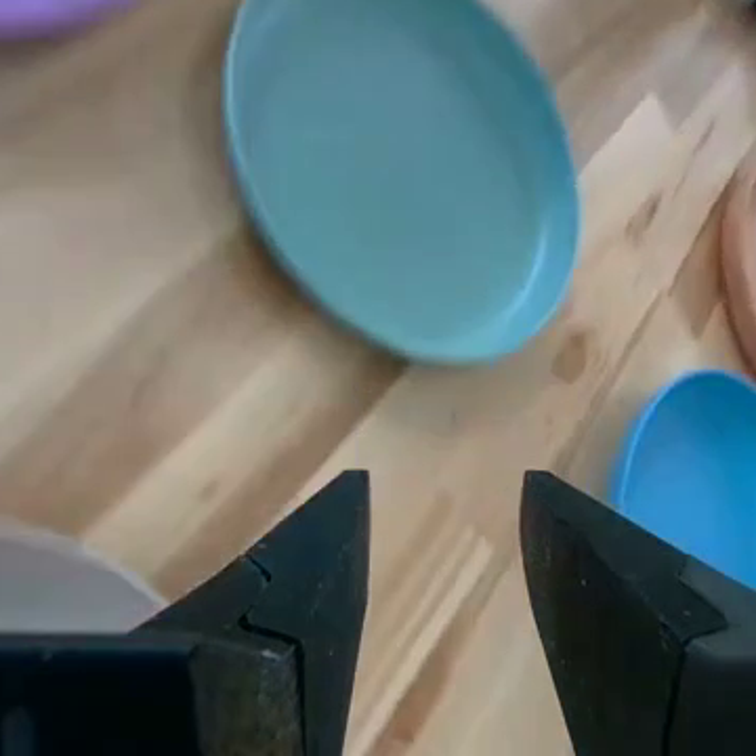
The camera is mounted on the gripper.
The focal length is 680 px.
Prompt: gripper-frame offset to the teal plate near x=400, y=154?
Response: Left by 0.008 m, up by 0.048 m and forward by 0.224 m.

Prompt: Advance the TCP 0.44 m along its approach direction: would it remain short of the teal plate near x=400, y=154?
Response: No.

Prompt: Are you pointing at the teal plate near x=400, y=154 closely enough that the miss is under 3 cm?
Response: No.

